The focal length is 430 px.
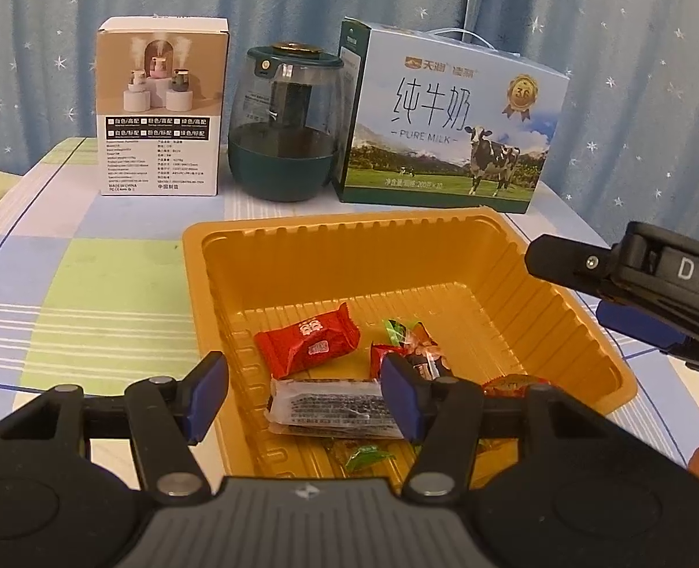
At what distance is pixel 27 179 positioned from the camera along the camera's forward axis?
0.403 m

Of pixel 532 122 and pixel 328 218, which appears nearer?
pixel 328 218

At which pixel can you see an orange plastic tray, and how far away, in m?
(433, 248), 0.360 m

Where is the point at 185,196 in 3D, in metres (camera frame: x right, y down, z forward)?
(-0.177, -0.094, 0.439)

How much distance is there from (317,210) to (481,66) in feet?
0.819

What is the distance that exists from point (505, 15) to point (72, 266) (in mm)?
731

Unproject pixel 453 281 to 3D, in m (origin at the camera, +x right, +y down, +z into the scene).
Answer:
(0.096, -0.001, 0.390)

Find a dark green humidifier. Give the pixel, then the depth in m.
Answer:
[286, 121], 0.414 m

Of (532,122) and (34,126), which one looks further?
(34,126)

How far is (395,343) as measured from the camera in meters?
0.301

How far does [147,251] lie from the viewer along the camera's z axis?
35.2 centimetres

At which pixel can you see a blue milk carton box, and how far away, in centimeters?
(451, 121), 45.7 centimeters

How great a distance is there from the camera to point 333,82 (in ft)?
1.325

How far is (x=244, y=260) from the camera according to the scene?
0.297 m

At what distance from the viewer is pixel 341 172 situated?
48.0cm

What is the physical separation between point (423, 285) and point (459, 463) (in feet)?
1.028

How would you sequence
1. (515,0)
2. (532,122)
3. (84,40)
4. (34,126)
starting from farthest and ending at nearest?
1. (34,126)
2. (84,40)
3. (515,0)
4. (532,122)

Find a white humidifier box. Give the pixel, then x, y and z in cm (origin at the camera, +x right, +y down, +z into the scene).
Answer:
(162, 115), at (-18.4, -16.7, 37.7)

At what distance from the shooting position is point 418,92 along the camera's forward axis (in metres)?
0.428

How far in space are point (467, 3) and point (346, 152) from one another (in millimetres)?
324

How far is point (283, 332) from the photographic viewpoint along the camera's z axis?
0.290 meters

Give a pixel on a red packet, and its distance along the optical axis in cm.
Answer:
[306, 343], 27.4 cm

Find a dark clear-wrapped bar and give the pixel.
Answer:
[329, 407]
